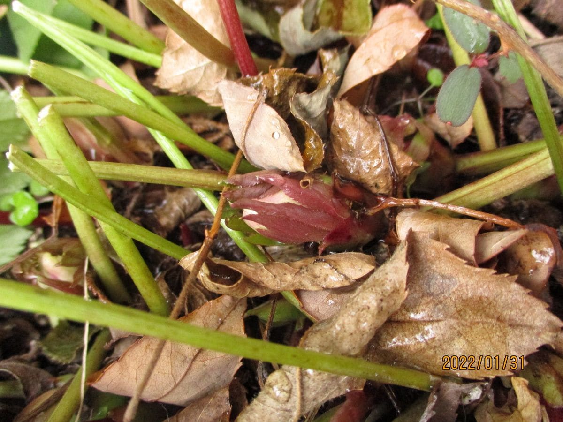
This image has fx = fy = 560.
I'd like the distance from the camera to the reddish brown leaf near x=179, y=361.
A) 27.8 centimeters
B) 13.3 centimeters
B) 13.3 centimeters
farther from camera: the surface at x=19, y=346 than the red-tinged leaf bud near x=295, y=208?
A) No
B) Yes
B) Yes
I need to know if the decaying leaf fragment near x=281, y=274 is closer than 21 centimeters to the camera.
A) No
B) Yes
B) Yes
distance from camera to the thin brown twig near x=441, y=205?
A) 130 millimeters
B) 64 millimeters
A) 130 millimeters
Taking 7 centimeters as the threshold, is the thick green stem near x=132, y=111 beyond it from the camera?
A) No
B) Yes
B) Yes
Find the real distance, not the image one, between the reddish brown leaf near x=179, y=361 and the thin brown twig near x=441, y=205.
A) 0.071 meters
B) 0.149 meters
A) 0.071 meters
